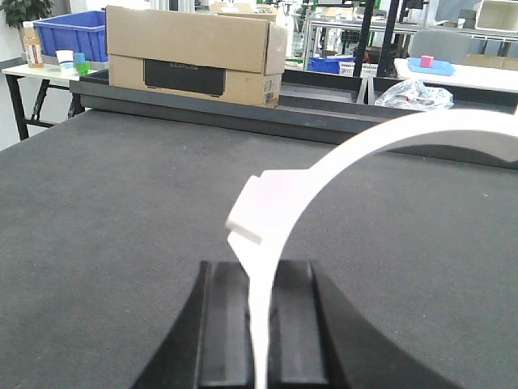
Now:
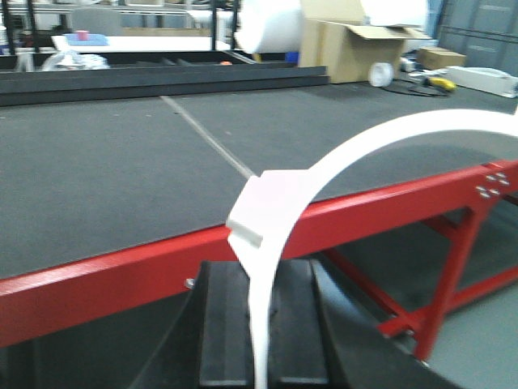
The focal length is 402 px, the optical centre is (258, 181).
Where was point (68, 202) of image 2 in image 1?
hidden
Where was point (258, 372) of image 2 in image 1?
moved
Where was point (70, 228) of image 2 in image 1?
hidden
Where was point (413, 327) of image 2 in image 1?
out of view
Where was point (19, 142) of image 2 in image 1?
[211, 152]
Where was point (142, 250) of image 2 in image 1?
hidden
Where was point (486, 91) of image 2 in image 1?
out of view
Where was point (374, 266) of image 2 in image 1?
out of view
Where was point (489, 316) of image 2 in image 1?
out of view
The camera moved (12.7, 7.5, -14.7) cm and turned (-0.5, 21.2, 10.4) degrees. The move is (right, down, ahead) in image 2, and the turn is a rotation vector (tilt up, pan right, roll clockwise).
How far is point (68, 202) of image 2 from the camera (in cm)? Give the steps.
Same point in image 1: hidden, so can't triangulate
Depth by eye ≈ 76.8 cm
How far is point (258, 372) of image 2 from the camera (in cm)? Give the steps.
Same point in image 1: it moved, so can't triangulate
Depth by eye ≈ 8.0 cm
